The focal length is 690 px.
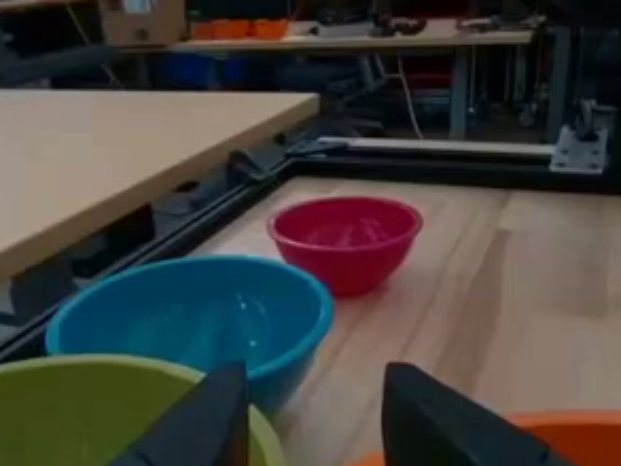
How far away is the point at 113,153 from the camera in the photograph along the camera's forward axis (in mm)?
813

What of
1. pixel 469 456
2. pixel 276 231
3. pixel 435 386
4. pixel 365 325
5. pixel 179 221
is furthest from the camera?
pixel 179 221

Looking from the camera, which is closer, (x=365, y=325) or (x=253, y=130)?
(x=365, y=325)

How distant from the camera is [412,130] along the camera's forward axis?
3.609m

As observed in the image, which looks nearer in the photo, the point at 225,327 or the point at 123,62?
the point at 225,327

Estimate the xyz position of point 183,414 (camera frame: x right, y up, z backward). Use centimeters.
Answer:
(-1.6, -2.2, -8.3)

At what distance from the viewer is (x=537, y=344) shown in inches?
17.36

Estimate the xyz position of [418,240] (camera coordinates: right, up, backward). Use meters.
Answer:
(0.094, -0.008, -0.615)

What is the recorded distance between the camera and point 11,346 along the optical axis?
1.460 ft

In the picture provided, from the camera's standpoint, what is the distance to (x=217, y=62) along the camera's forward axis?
255.5cm

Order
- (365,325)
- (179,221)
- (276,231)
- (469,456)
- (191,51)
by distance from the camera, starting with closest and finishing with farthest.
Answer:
(469,456) → (365,325) → (276,231) → (179,221) → (191,51)

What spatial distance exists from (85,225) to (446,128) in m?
3.139

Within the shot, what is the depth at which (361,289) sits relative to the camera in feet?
1.673

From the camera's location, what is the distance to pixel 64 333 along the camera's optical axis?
0.358 metres

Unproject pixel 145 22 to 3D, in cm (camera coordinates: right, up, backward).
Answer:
(-55.1, 69.4, -228.7)

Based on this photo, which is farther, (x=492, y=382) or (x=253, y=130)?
(x=253, y=130)

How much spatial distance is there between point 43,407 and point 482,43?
246.3 centimetres

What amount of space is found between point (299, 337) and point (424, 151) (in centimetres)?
49.1

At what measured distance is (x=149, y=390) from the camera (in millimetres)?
286

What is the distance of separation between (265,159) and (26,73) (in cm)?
192.8

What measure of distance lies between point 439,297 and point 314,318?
16.6cm

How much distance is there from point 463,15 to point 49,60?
1868 mm

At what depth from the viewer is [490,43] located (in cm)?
252.6
